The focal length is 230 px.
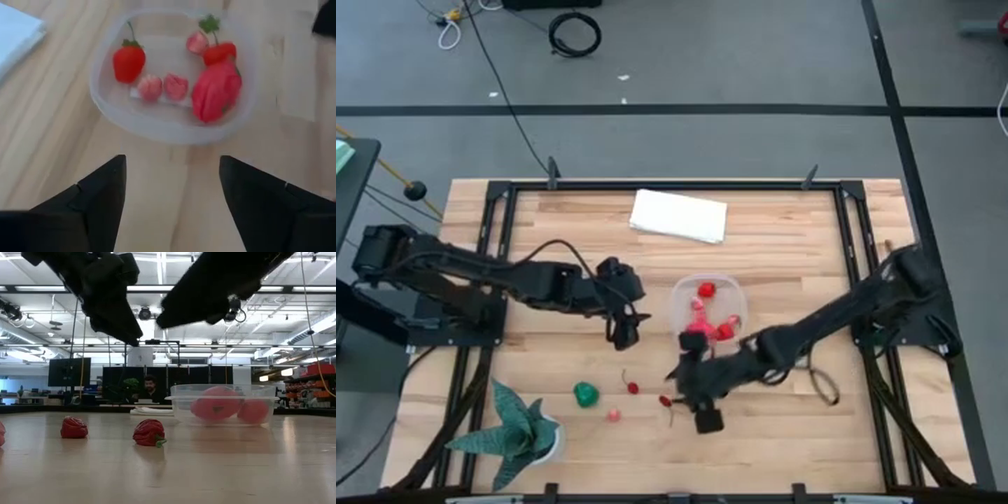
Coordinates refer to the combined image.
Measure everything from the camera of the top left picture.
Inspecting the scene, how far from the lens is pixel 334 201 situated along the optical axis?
0.790ft

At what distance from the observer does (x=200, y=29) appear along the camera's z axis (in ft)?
1.054

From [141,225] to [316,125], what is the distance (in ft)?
0.750

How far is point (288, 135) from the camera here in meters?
0.267

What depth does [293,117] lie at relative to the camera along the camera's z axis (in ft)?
0.908

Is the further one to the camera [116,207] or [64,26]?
[64,26]

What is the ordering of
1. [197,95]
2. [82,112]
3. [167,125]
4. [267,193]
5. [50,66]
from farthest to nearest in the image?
[50,66], [82,112], [197,95], [167,125], [267,193]

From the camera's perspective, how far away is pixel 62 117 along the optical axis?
0.254 meters

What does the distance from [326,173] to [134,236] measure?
0.693 ft

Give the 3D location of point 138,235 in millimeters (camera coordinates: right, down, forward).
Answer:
(-28, 104, 211)

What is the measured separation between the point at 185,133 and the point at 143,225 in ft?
0.318

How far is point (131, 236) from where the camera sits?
0.691ft

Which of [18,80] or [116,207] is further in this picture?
[18,80]

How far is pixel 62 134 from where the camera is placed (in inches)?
9.69

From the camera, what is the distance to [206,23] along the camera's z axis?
0.279m

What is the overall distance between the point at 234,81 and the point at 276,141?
0.090 m

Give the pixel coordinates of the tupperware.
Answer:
[165, 120]

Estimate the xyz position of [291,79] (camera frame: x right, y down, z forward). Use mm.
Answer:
(157, -59, 299)

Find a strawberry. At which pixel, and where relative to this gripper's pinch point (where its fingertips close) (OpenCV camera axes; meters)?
(129,62), offset (-0.047, -0.091, 0.143)
